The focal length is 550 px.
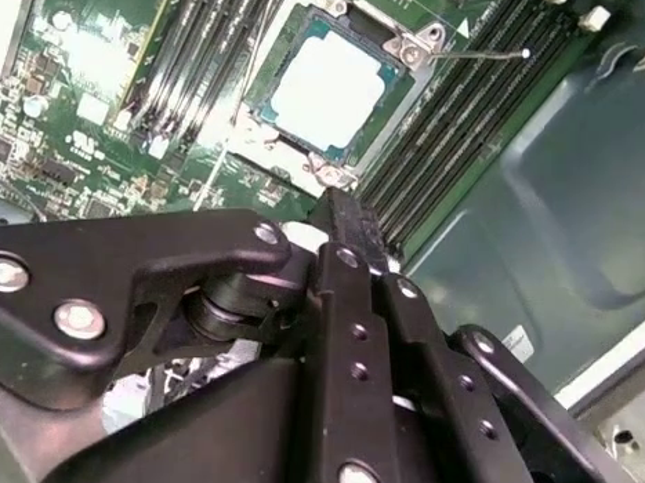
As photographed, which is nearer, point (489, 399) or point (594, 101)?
point (489, 399)

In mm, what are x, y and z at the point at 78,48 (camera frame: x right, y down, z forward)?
(-115, -90, 254)

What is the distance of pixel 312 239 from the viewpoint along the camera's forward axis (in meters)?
0.14

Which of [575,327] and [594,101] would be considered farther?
[594,101]

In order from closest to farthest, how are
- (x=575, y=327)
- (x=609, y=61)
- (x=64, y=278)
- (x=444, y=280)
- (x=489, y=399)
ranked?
(x=64, y=278), (x=489, y=399), (x=575, y=327), (x=609, y=61), (x=444, y=280)

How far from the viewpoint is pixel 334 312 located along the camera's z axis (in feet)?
0.30

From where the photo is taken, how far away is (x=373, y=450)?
67 millimetres

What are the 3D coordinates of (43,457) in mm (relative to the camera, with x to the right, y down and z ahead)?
(-31, 24, 59)

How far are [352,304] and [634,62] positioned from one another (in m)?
0.19

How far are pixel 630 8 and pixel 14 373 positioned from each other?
0.27 meters

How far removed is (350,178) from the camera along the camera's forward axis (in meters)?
0.28

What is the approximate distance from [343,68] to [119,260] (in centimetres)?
19.3

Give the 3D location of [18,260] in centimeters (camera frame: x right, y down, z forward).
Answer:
(-4.1, 0.2, 7.1)

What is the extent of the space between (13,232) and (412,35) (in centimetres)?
21.4

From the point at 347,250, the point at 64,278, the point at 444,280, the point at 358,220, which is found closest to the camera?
the point at 64,278

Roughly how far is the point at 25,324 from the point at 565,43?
25.9 cm

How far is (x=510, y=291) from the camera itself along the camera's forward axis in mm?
224

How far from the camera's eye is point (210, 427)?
2.63 inches

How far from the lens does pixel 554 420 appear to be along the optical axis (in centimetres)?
10.1

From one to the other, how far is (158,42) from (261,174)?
8.0cm

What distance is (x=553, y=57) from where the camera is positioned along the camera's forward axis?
25.6cm

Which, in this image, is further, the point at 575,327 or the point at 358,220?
the point at 575,327

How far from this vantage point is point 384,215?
298mm
